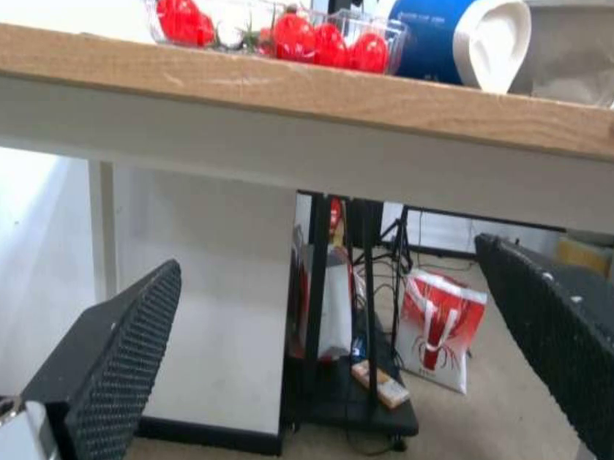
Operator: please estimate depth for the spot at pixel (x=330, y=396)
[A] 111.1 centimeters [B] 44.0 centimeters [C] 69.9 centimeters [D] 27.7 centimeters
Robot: A
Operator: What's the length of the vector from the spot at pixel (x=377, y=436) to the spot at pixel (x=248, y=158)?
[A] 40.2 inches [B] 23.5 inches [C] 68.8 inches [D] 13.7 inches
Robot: A
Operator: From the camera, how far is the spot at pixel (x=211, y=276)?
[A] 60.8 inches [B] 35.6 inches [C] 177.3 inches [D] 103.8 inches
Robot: B
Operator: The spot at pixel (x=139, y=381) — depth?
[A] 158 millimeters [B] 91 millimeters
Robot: B
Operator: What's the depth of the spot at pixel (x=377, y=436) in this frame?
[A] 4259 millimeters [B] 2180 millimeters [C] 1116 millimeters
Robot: C
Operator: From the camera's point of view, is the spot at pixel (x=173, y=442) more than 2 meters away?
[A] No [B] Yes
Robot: A
